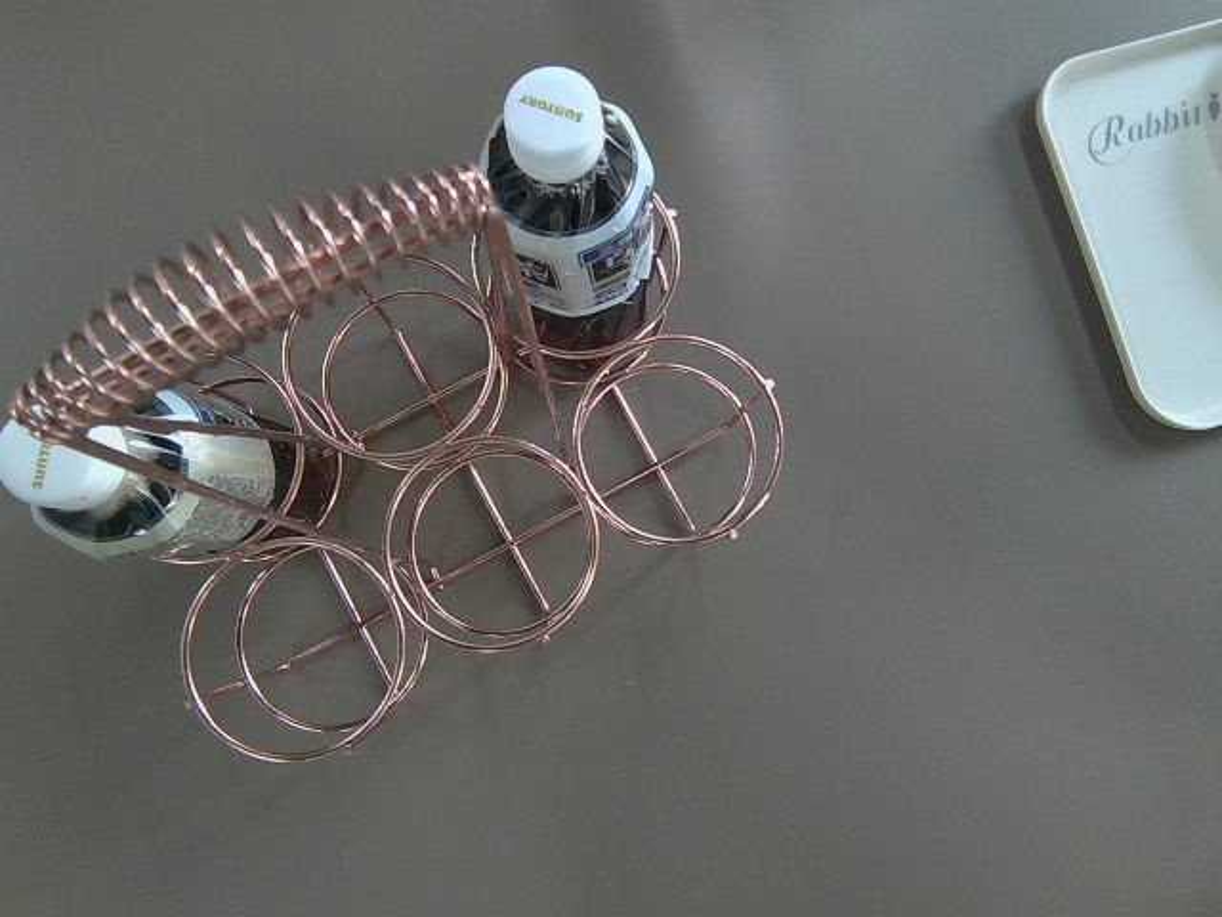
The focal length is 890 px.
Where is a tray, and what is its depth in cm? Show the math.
Position in the image: (1131, 113)
Edge pixels: (1129, 44), (1129, 383)
Apparent size = 383 − 44 = 339 px
Actual size ≈ 19.9 cm
Distance = focal length × actual size / apparent size = 890 × 19.9 / 339 = 52.2 cm
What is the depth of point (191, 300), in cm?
14.7
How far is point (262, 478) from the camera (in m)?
0.34
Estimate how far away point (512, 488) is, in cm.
47.2
